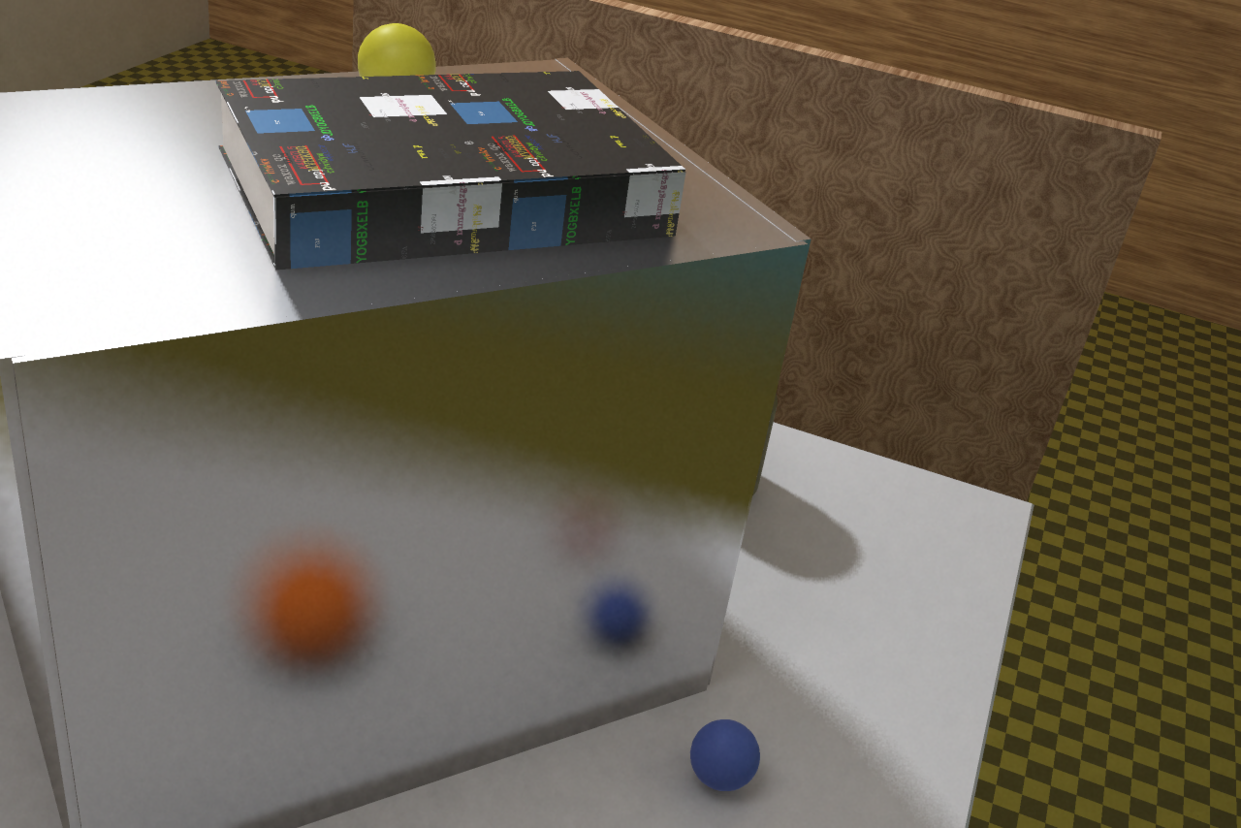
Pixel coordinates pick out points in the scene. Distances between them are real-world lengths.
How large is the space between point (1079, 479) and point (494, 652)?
2293mm

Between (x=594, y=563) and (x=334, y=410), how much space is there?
194mm

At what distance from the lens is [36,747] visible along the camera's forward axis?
28.34 inches

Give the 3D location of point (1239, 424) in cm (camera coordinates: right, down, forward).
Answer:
(142.3, 2.3, 303.2)

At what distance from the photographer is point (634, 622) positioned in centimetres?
74.7

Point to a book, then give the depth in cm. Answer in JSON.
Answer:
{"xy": [441, 166], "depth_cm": 58.9}

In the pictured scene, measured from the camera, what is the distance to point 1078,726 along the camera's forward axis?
214.0 cm

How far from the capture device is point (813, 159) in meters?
1.198

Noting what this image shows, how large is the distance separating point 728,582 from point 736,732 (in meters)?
0.086

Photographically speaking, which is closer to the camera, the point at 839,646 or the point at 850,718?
the point at 850,718

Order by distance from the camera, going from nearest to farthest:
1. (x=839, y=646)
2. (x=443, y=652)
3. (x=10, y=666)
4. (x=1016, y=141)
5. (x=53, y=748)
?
(x=53, y=748)
(x=443, y=652)
(x=10, y=666)
(x=839, y=646)
(x=1016, y=141)

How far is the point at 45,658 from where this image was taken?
0.562 m

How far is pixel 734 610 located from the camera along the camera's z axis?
887 millimetres

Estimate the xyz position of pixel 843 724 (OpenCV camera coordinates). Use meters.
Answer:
(0.137, 0.191, 0.811)

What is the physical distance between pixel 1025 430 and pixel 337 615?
32.05 inches

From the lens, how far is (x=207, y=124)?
680 mm

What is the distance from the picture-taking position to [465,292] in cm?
56.7
